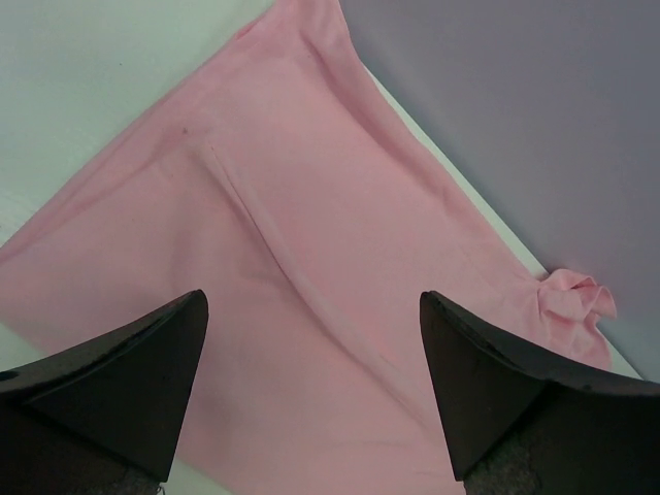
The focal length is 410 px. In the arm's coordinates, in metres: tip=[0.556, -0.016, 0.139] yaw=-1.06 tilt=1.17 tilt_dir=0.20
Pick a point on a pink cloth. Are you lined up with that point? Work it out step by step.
Pink cloth: at (271, 188)
Going straight down, the gripper lands at: (209, 308)
Error right in the picture ~ 0.037 m
Error up in the picture ~ 0.082 m
Picture right, in the arm's axes = (cos(yaw), sin(yaw)) = (cos(-1.06), sin(-1.06)) = (0.489, -0.872)
Picture up, in the arm's axes = (-sin(yaw), cos(yaw)) = (0.872, 0.489)
Move = error right * picture right + error up * picture up = 0.037 * (0.489, -0.872) + 0.082 * (0.872, 0.489) = (0.090, 0.008) m
New position = tip + move = (0.556, -0.016) + (0.090, 0.008) = (0.646, -0.008) m
Distance to move = sqrt(0.090**2 + 0.008**2) = 0.090 m
Lined up (within 0.02 m)? 0.090 >= 0.02, so no
